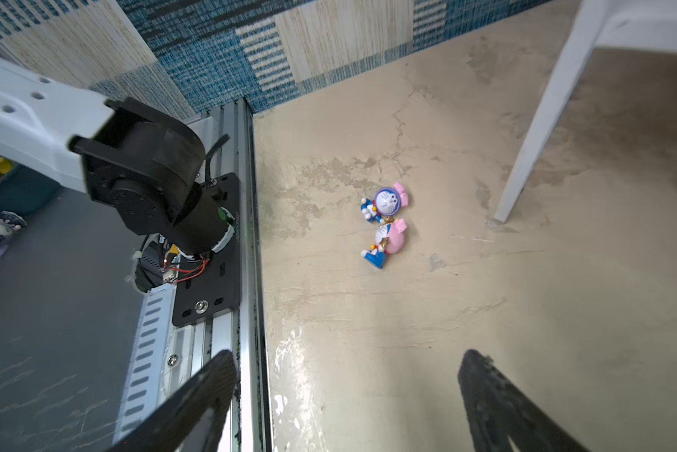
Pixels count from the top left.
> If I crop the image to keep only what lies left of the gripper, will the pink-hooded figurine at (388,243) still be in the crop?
no
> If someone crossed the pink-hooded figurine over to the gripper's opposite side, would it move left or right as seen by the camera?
left
